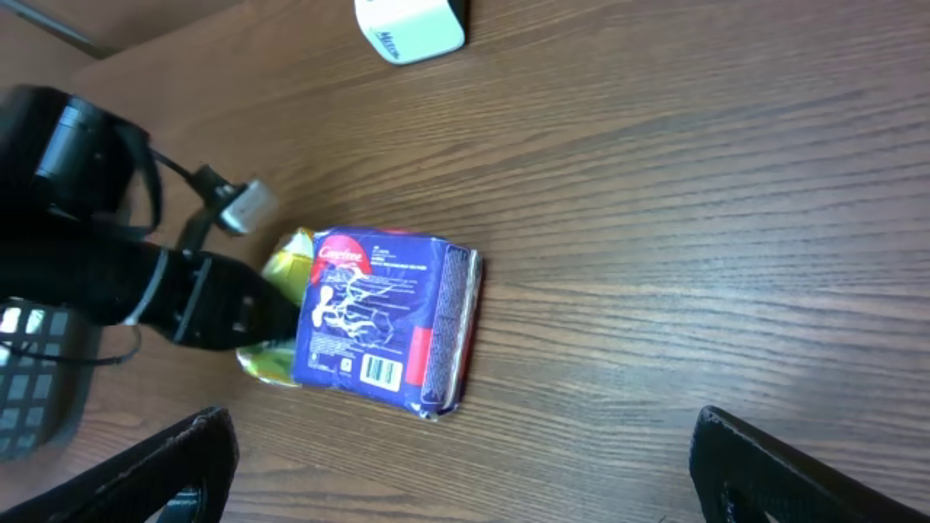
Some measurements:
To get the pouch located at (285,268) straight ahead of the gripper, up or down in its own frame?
Down.
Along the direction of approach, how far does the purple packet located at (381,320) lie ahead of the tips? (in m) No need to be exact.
0.21 m.
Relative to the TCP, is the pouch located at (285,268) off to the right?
No.
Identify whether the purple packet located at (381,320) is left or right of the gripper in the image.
Left.
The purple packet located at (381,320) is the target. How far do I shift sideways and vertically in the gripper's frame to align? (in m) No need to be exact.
Left 0.06 m, down 0.10 m.
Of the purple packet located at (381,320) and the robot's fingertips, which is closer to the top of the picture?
The purple packet located at (381,320).
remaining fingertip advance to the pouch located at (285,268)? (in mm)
284 mm.
